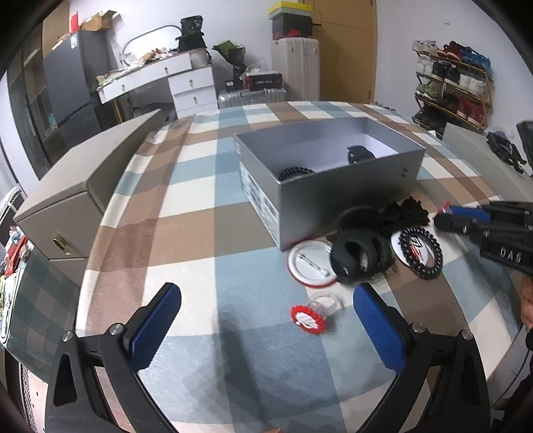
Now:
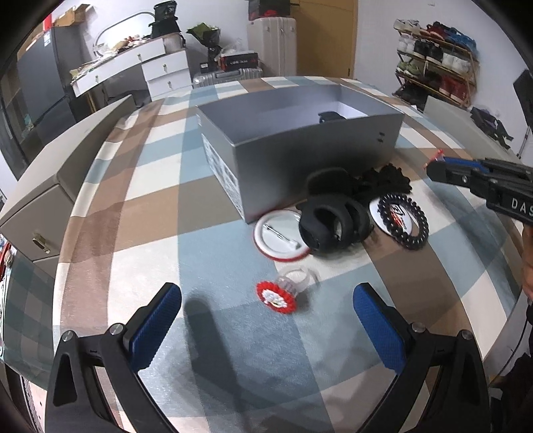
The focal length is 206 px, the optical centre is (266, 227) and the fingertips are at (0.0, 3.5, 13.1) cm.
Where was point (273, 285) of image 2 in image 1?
[308, 309]
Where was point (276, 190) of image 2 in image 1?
[309, 221]
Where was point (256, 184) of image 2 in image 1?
[292, 216]
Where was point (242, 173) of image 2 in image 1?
[283, 207]
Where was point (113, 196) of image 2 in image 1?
[145, 211]
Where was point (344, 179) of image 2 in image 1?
[372, 215]
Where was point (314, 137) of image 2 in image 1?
[346, 176]
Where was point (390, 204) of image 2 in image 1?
[410, 237]
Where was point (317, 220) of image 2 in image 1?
[347, 252]
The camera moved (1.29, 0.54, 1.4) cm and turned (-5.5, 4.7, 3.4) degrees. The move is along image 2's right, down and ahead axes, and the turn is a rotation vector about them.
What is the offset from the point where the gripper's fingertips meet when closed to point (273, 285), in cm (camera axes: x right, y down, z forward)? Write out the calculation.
Same point in image 1: (308, 309)
Lens distortion: too large to triangulate
Estimated depth ≈ 9.8 cm
Right of the camera = (x - centre x) × depth / focal length = (273 - 266) × 9.8 / 206 = 0.3 cm
Down from the camera = (y - centre y) × depth / focal length = (285 - 227) × 9.8 / 206 = 2.8 cm
From the fingertips = (right, down, depth) - fingertips = (0.3, 2.8, 9.8) - (0.0, 3.5, 13.1) = (0.3, -0.7, -3.3) cm
Between the fingers? maybe
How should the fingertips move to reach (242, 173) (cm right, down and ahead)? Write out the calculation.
Same point in image 1: (283, 207)
Lens distortion: small
Without the rotation = (283, 207) rotated by (5.5, -4.7, -3.4) degrees = (264, 186)
Disparity in x = 264 - 242 = 22 px
Pixels from centre = 264 - 266 = -2 px
Depth = (focal length × move right - pixels from centre × move ahead) / disparity = (206 × 1.29 - (-2) × 1.4) / 22 = (265.74 - (-2.8)) / 22 = 268.54 / 22 = 12.2 cm
Right of the camera = (x - centre x) × depth / focal length = (242 - 266) × 12.2 / 206 = -1.4 cm
Down from the camera = (y - centre y) × depth / focal length = (173 - 227) × 12.2 / 206 = -3.2 cm
From the fingertips = (right, down, depth) - fingertips = (-1.4, -3.2, 12.2) - (0.0, 3.5, 13.1) = (-1.4, -6.7, -0.9) cm
Between the fingers? no
